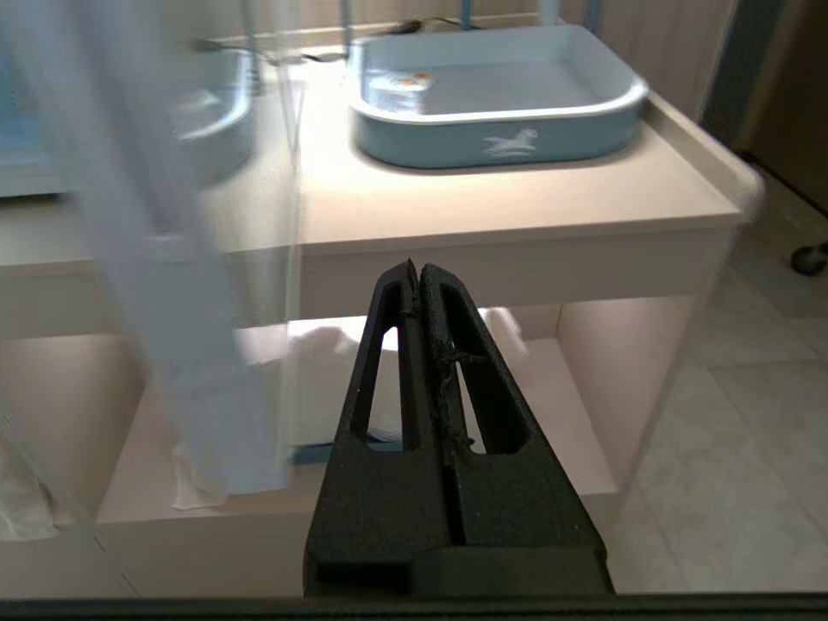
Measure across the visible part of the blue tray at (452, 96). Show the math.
True span ≈ 34.2 cm
Edge pixels: (349, 105), (644, 81)
Span in pixels = sqrt((644 - 349)^2 + (105 - 81)^2) = 296 px
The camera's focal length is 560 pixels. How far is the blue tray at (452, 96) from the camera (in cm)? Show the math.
Distance = focal length * true span / span in pixels = 560 * 34.2 / 296 = 64.7 cm
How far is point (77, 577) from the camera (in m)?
0.974
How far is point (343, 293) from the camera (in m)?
0.572
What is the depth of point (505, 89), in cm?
79.6
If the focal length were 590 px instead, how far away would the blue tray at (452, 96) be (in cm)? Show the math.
Distance = focal length * true span / span in pixels = 590 * 34.2 / 296 = 68.2 cm
